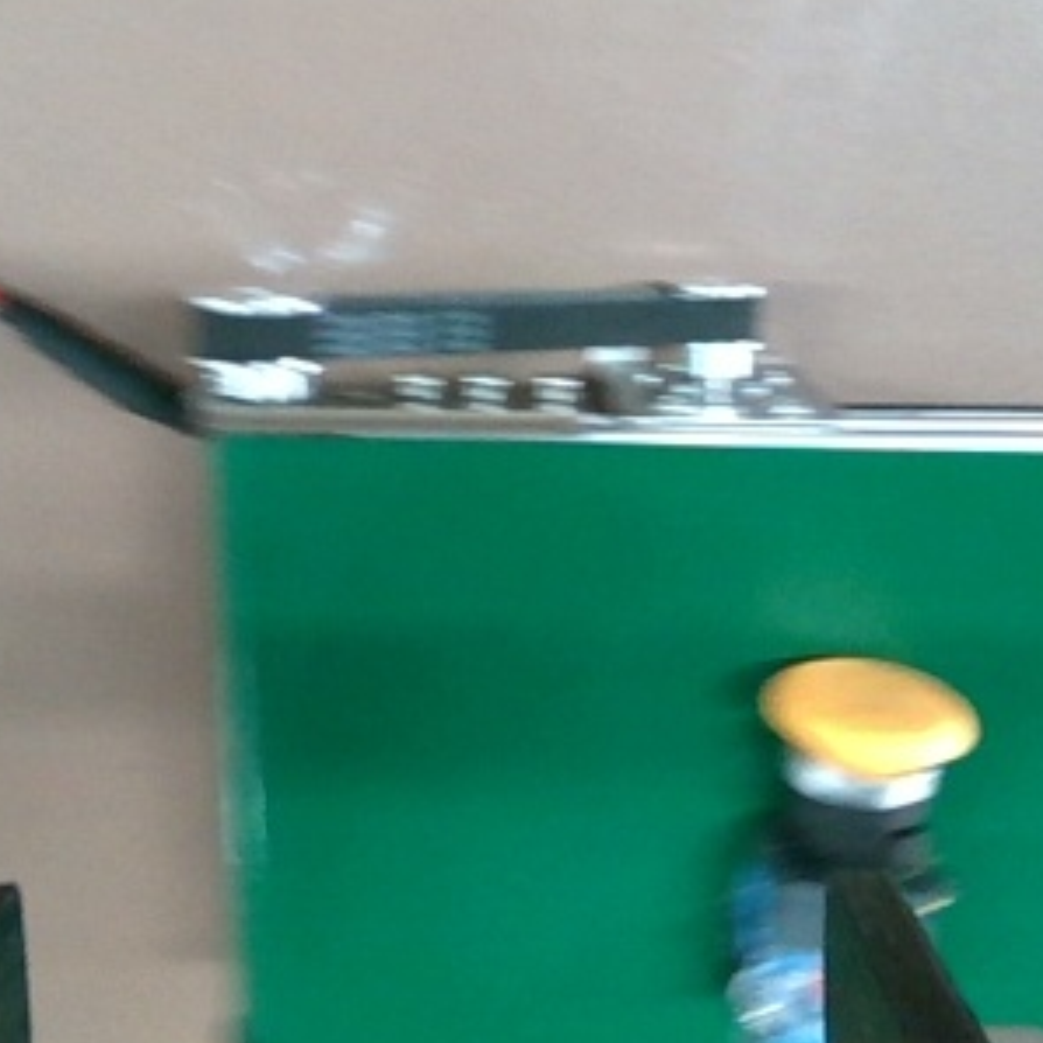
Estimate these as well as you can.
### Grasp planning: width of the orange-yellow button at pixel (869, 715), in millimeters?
Approx. 24 millimeters

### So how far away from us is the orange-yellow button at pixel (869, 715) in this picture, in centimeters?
Approx. 28.3 centimeters

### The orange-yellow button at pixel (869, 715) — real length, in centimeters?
Approx. 4.5 centimeters

